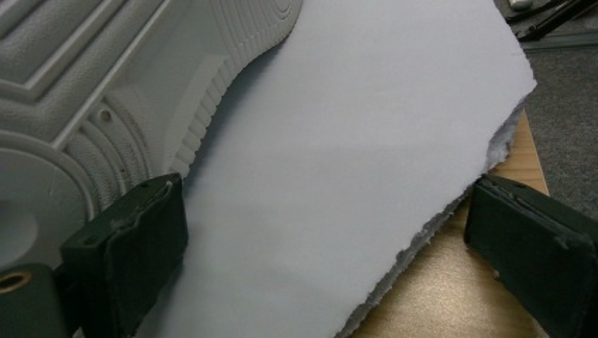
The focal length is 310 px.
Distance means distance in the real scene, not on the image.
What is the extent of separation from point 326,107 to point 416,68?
0.137 ft

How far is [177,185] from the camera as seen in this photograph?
3.14 inches

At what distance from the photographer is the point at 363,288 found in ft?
0.264

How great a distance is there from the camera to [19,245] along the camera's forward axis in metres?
0.064

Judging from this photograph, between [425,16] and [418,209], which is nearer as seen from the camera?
[418,209]

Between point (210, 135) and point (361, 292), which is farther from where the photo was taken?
point (210, 135)

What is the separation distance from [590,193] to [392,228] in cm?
91.2

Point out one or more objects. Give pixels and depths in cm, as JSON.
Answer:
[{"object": "wooden tabletop", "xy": [452, 280], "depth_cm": 9.0}]

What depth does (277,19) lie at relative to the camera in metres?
0.154

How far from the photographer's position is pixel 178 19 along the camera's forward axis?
0.097 m

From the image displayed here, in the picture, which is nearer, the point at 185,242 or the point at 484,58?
the point at 185,242

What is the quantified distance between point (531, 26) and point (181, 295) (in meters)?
1.441

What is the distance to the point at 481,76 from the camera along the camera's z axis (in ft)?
0.379

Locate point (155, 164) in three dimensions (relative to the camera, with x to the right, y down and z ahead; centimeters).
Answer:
(-4.3, -0.2, 9.3)

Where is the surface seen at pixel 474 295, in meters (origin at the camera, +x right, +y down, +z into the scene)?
(0.051, 0.036, 0.087)

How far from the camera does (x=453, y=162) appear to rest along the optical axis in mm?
96

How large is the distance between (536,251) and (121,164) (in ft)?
0.334

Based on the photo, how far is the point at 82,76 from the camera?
7.1cm
